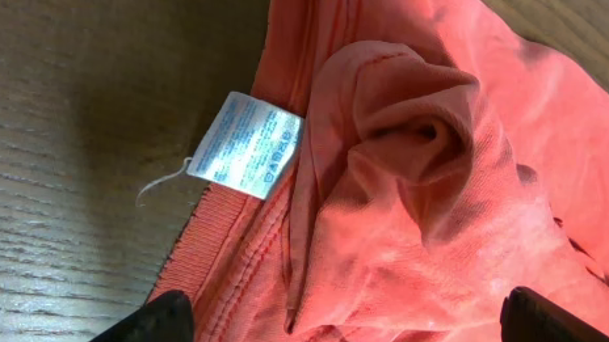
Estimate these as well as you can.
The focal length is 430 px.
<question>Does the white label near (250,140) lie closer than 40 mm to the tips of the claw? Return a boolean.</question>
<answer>False</answer>
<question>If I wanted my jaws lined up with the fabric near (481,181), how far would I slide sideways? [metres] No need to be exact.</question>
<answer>Right 0.04 m.</answer>
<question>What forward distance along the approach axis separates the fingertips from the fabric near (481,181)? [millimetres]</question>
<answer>About 49 mm.</answer>
